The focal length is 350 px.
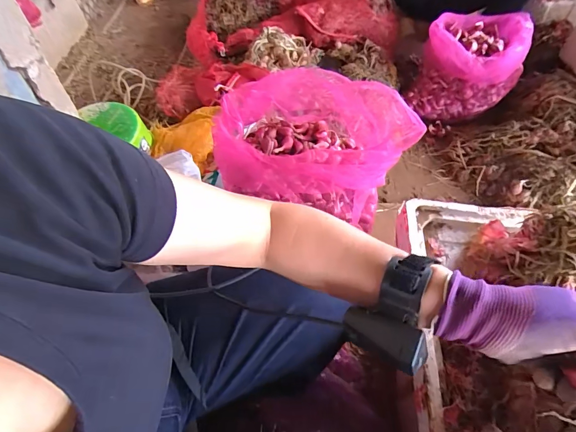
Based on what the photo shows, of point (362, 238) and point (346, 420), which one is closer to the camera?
point (362, 238)

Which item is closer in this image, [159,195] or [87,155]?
[87,155]

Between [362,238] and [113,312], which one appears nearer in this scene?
[113,312]

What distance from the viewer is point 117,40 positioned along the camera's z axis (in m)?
1.602

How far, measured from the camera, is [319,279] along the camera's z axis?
0.347m

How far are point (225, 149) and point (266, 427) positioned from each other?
47.3 centimetres

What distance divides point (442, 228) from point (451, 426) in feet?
0.918

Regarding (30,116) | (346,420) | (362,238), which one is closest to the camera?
(30,116)

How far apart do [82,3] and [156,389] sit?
6.517 feet

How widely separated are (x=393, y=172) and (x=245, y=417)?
2.853ft

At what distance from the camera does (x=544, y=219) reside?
1.425 ft

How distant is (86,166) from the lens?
207 millimetres

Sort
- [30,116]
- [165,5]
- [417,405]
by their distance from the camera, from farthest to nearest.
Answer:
[165,5] > [417,405] > [30,116]

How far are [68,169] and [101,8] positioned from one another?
2.011 meters

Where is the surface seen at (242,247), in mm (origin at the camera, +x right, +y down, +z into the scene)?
(-44, 30, 337)

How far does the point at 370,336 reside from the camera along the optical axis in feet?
0.969

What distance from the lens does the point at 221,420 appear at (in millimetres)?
608

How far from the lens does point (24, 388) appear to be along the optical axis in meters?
0.198

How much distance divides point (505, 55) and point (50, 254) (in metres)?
1.331

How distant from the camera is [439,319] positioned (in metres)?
0.288

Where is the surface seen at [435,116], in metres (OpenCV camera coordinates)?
(0.553, -0.372, 1.301)

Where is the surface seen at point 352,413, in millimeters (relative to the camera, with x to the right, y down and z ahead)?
(99, 301, 529)

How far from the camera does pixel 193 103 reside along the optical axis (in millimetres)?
1130
